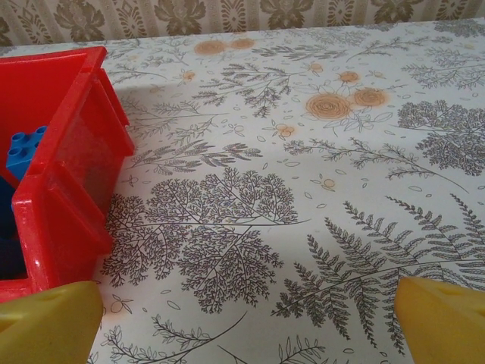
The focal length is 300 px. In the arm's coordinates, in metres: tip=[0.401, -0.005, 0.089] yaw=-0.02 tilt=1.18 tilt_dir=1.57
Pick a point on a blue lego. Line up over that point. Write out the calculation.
Blue lego: pixel (23, 148)
Where the gripper would land: (259, 352)
Gap right in the image: about -0.152 m
Gap up in the image: about 0.116 m
Image right, in the arm's axes = (cos(yaw), sin(yaw)) = (cos(-0.02), sin(-0.02)) = (1.000, -0.020)
Image up, in the arm's axes = (-sin(yaw), cos(yaw)) = (0.020, 1.000)
Move = gap right * image right + gap up * image up = -0.152 * (1.000, -0.020) + 0.116 * (0.020, 1.000) = (-0.150, 0.119) m
Goal = tip + move = (0.401, -0.005) + (-0.150, 0.119) = (0.251, 0.114) m
Distance to move = sqrt((-0.150)^2 + 0.119^2) = 0.191 m
Lined up already (within 0.02 m)? 0.191 >= 0.02, so no
